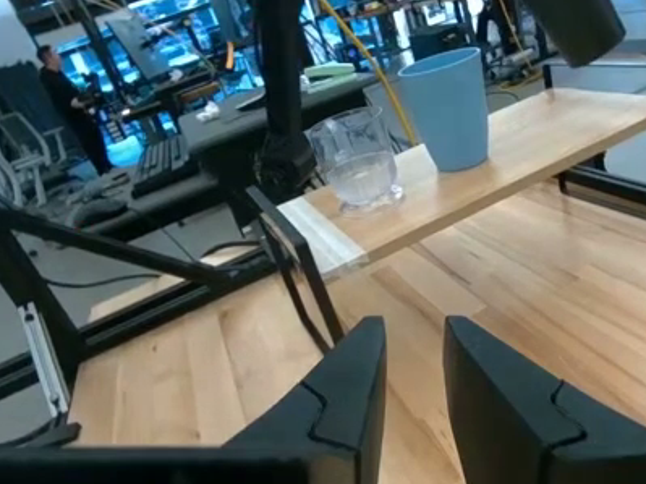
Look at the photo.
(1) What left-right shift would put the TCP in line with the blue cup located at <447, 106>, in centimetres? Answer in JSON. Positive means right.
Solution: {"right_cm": 5.8}
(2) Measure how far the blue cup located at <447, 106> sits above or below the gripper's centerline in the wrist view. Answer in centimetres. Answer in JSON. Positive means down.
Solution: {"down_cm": -0.6}
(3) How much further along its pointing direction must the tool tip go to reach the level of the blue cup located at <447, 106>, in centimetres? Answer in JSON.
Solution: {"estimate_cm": 40.5}
